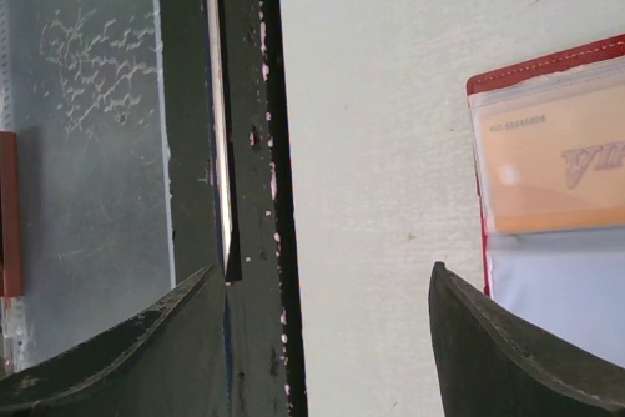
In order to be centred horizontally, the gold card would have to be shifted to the left.
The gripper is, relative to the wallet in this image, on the left.
